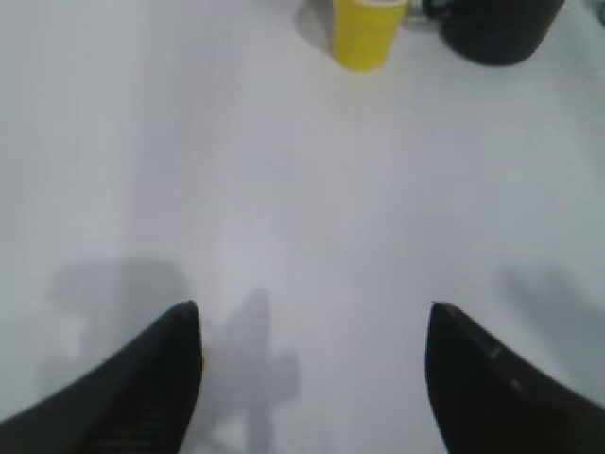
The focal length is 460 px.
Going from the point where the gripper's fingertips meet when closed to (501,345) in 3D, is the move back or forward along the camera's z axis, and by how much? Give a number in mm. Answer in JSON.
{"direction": "back", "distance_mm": 25}

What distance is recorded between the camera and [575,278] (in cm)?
32.1

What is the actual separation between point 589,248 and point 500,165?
0.279 ft

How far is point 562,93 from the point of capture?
1.315ft

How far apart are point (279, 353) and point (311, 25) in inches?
11.39

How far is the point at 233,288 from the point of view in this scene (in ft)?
0.997

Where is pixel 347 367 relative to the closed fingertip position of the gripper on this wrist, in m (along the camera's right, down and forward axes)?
(0.025, 0.064, 0.165)

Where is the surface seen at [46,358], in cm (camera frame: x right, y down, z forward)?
(-15.1, 8.7, 27.8)

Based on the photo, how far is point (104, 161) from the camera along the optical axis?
341mm

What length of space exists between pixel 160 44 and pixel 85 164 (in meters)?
0.127

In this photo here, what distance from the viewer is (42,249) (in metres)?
0.308

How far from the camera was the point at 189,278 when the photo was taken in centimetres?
30.5

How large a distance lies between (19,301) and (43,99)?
16.1 cm

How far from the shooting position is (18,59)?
38.0 centimetres

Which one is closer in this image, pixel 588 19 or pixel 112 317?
pixel 112 317

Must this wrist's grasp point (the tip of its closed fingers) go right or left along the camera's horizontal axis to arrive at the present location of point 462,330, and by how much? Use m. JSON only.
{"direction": "right", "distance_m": 0.032}

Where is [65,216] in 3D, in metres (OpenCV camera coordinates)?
(-0.162, 0.003, 0.320)

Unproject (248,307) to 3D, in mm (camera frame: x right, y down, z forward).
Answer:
(-35, 62, 298)

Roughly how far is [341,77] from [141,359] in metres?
0.343

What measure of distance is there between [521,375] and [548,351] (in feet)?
0.823

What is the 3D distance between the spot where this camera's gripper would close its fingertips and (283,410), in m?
0.173

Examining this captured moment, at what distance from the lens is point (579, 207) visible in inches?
13.72

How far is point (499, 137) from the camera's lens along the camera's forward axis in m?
0.375
